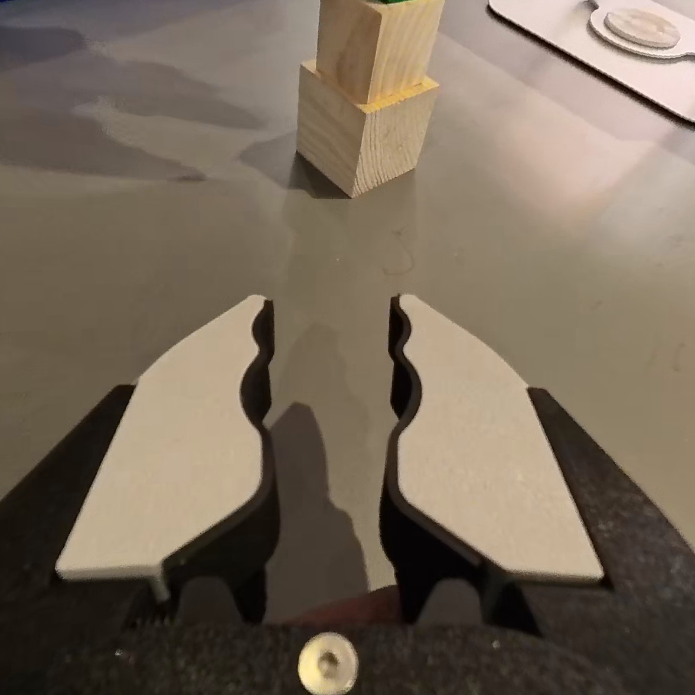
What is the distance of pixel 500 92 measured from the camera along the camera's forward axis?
1.116 feet

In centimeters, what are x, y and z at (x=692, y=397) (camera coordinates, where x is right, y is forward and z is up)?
(15.2, 21.6, -2.2)

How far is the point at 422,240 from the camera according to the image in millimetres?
249

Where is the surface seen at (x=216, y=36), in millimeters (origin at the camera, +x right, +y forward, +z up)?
(-96, 337, 226)

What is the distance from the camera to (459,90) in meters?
0.34

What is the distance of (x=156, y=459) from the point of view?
0.251ft

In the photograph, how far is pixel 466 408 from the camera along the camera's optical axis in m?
0.09

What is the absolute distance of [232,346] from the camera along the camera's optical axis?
0.10 meters

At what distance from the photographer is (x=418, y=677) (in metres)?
0.05

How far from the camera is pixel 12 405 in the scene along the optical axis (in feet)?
0.57

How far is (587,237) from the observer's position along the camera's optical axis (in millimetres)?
267

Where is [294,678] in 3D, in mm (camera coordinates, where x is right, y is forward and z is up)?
(-5, 49, -34)
